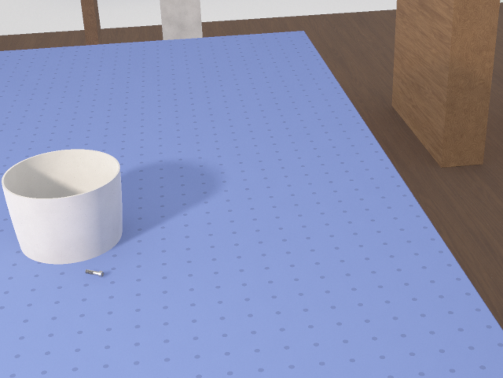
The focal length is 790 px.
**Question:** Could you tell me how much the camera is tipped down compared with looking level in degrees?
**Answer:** 27 degrees

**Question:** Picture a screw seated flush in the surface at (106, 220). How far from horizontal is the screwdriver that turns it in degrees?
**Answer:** 5 degrees

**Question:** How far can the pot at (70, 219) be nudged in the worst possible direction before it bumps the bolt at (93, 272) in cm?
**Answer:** 2.9 centimeters

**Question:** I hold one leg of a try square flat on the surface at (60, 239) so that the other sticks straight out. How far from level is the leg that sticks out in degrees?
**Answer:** 5 degrees

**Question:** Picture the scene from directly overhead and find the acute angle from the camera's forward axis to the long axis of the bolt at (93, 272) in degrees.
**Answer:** 69 degrees

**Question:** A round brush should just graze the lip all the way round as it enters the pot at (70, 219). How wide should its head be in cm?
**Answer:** 13.9 centimeters

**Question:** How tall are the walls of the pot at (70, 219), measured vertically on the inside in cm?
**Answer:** 8.9 centimeters

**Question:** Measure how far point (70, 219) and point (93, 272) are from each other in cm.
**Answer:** 6.8 centimeters

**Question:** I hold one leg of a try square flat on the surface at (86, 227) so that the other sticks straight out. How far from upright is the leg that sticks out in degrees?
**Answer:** 85 degrees

